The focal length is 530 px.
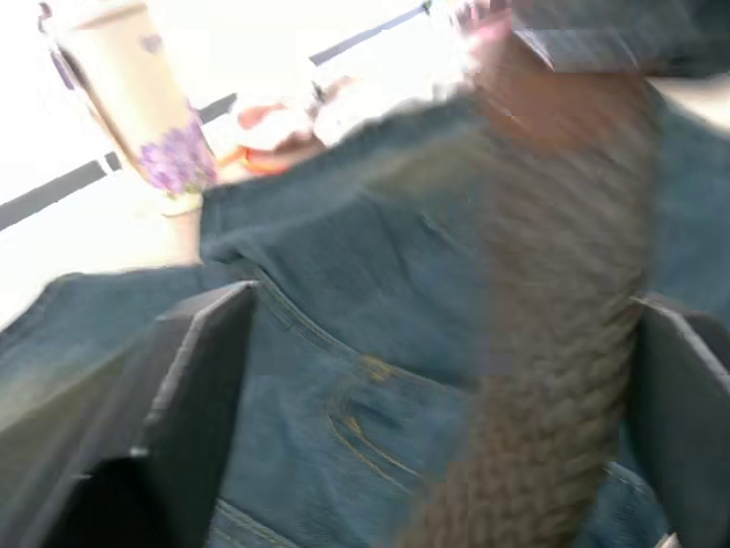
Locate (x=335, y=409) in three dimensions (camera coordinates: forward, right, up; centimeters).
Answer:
(21.3, -1.2, -5.4)

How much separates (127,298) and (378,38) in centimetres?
75.4

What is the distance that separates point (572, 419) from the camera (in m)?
0.082

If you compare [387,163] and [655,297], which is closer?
[655,297]

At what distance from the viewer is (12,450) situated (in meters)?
0.231

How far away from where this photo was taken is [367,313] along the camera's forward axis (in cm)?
25.9

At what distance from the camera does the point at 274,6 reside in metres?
0.801

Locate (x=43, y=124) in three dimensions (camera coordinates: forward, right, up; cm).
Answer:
(62.9, -38.1, 17.7)

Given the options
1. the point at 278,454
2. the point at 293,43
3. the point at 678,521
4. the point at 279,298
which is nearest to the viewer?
the point at 678,521

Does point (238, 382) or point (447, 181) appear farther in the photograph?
point (447, 181)

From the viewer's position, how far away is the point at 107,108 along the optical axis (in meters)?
0.410

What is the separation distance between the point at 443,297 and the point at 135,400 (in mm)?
200

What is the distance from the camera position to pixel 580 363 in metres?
0.083

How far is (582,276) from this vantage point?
0.280 ft

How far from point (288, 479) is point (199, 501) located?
0.133 meters

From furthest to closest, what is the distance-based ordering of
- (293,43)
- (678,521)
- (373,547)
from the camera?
(293,43) > (373,547) > (678,521)

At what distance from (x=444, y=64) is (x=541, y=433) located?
0.494 m

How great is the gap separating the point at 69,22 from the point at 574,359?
1.415 ft

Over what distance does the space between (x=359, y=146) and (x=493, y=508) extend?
38.5 centimetres

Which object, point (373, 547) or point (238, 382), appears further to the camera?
point (373, 547)

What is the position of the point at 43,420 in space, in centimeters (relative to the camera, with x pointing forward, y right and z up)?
(24.2, -14.5, -6.6)

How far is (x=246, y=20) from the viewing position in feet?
2.548

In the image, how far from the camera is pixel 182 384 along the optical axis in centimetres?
6.7
